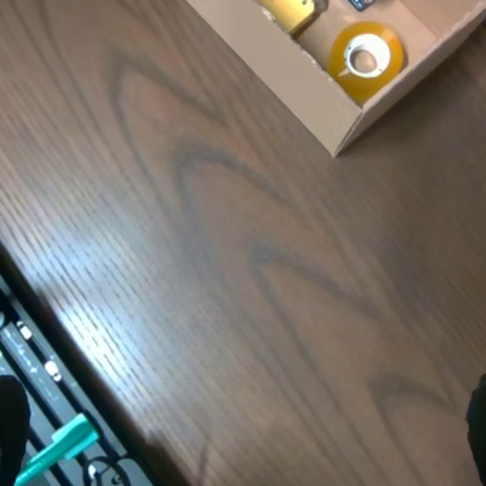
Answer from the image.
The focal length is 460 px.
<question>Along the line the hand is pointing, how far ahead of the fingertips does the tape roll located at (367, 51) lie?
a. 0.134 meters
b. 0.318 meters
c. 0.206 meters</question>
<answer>b</answer>
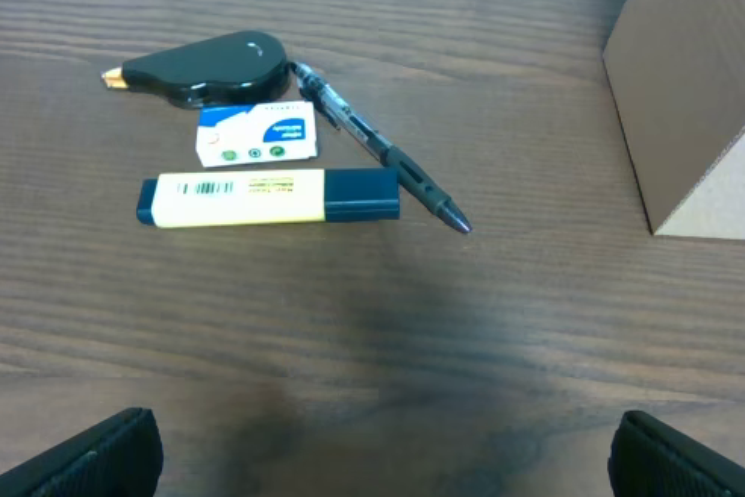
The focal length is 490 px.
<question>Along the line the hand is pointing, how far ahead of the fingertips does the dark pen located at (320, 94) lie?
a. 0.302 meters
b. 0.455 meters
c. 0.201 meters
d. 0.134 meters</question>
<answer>c</answer>
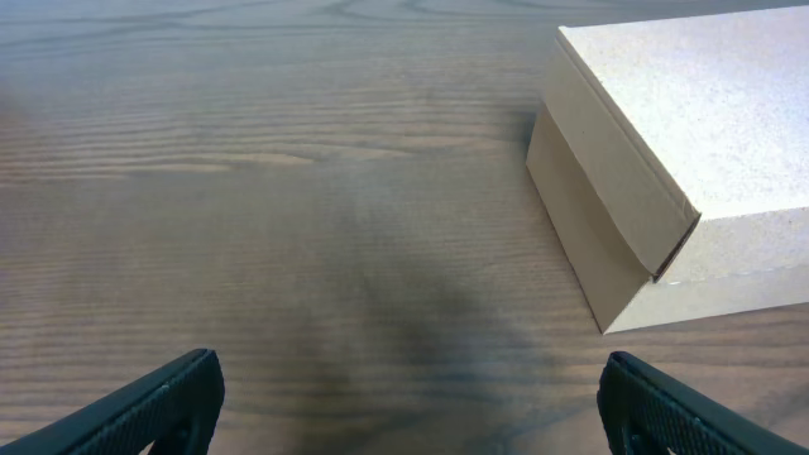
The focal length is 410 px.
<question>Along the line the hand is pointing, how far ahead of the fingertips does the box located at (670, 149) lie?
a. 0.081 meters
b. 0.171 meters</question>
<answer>a</answer>
